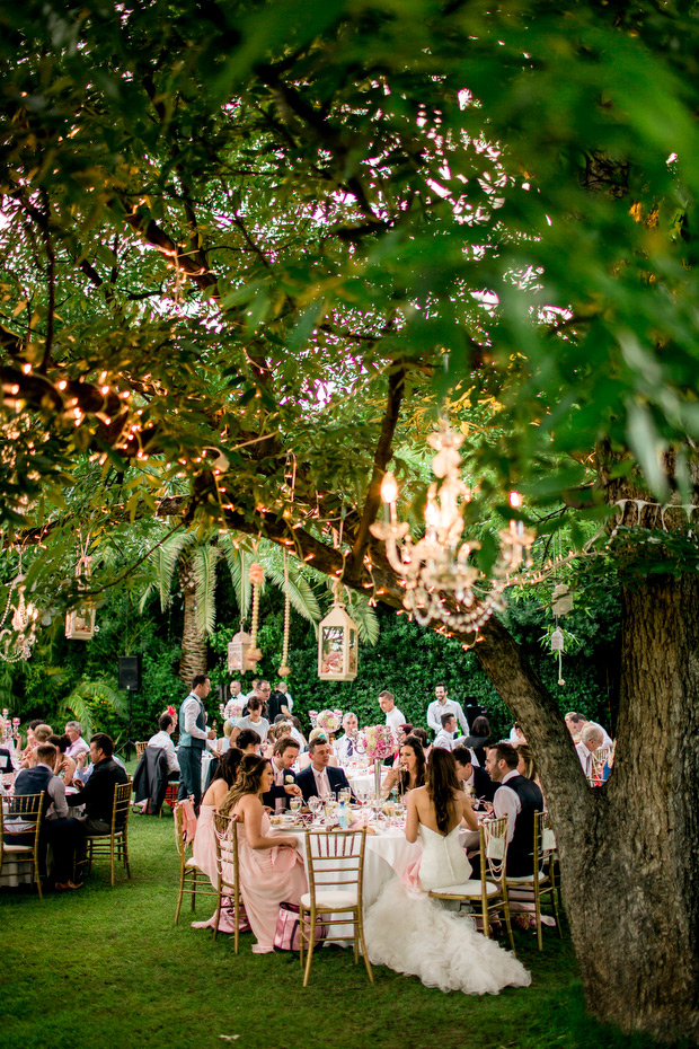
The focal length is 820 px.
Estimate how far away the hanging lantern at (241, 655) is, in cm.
689.8
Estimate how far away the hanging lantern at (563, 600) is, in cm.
810.9
